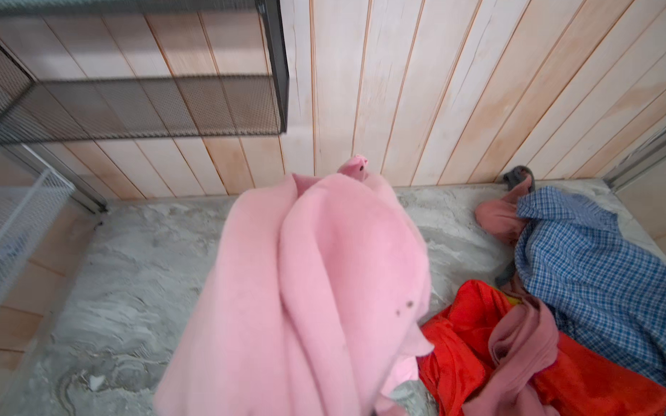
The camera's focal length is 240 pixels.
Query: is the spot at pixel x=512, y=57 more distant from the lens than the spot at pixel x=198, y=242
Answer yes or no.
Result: No.
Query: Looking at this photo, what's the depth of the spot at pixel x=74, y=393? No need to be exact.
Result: 33 centimeters.
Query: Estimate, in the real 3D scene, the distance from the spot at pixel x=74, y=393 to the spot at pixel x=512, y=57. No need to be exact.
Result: 80 centimeters.
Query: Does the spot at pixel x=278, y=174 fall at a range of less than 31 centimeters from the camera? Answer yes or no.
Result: No.
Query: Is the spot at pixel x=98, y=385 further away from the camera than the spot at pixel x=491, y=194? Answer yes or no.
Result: No.
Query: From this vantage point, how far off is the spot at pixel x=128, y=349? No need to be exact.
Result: 36 centimeters.
